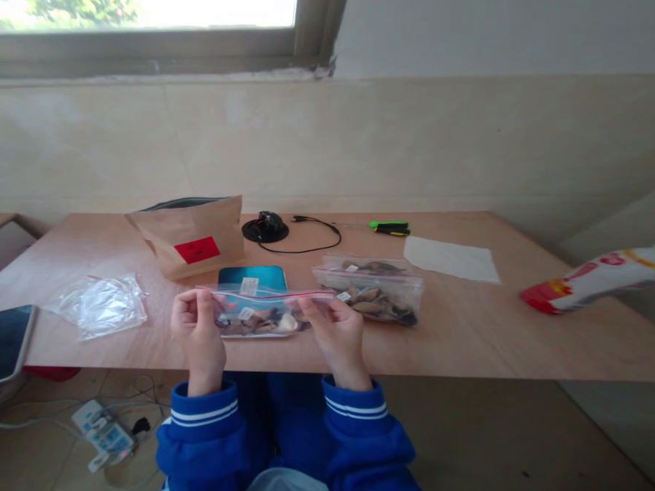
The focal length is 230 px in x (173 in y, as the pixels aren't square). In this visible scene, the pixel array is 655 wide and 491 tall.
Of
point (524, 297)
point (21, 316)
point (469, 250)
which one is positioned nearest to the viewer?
point (21, 316)

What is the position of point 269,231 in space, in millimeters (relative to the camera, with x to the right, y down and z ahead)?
(-146, -48, 585)

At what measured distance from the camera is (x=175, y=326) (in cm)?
21.6

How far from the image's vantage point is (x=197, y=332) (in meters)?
0.217

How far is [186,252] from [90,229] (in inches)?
16.36

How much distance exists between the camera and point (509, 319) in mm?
505

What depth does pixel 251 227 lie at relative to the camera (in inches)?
23.21

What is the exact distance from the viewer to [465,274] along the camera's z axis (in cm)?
59.1

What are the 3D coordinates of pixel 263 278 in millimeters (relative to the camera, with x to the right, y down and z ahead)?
(-120, 85, 437)

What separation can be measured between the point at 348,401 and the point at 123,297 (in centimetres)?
41.9

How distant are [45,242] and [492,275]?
102.9 centimetres

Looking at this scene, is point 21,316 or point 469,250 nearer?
point 21,316

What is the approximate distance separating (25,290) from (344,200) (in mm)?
781

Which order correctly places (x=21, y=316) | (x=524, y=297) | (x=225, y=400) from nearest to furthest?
(x=225, y=400), (x=21, y=316), (x=524, y=297)

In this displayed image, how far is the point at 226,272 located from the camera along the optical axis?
1.399 ft

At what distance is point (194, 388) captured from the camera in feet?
0.671

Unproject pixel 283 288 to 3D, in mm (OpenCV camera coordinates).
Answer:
(-80, 105, 423)

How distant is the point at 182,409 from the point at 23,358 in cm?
30.2

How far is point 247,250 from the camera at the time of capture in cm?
53.7

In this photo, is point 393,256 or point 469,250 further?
point 469,250

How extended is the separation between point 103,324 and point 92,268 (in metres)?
0.186

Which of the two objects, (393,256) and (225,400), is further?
(393,256)

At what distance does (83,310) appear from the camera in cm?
30.6
